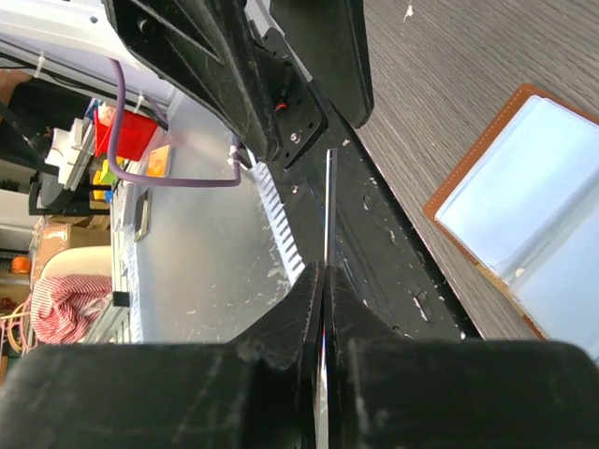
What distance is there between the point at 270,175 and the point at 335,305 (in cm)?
35.0

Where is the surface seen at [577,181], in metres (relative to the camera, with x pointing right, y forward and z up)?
(0.145, 0.198, 0.023)

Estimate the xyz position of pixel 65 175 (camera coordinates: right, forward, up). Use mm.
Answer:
(-730, 1323, 154)

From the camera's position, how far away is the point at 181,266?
580mm

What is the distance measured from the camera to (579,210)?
0.194 m

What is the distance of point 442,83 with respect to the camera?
0.959 feet

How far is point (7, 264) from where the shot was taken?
3.921 metres

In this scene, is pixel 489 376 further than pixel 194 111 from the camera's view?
No

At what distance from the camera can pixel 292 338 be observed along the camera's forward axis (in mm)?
79

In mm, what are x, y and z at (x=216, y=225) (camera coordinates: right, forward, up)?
(-103, 520, -2)

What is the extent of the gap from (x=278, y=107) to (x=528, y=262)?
0.992ft

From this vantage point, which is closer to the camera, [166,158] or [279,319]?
[279,319]

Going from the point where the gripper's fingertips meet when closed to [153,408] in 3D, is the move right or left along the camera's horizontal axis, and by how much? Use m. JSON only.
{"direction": "left", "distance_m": 0.020}

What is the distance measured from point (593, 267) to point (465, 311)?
0.084 metres

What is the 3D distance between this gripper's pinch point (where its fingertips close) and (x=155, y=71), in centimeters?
10.1

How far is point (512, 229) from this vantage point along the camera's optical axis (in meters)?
0.221

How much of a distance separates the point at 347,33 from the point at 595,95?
15.6cm

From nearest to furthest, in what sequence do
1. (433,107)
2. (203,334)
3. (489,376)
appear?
(489,376), (433,107), (203,334)

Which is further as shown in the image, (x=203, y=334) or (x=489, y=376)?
(x=203, y=334)

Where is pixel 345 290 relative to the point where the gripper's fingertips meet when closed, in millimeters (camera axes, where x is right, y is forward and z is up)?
(4, -40, 0)

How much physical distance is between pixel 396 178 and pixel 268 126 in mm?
189

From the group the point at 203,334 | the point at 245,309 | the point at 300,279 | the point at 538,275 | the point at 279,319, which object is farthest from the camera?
the point at 203,334

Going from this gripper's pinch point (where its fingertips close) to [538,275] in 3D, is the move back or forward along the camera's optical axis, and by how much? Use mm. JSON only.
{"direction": "forward", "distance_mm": 52}

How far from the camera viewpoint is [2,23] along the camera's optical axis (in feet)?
1.166

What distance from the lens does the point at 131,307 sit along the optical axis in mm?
701

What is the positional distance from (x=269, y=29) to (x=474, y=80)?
0.310 metres

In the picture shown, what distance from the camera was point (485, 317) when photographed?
9.20 inches
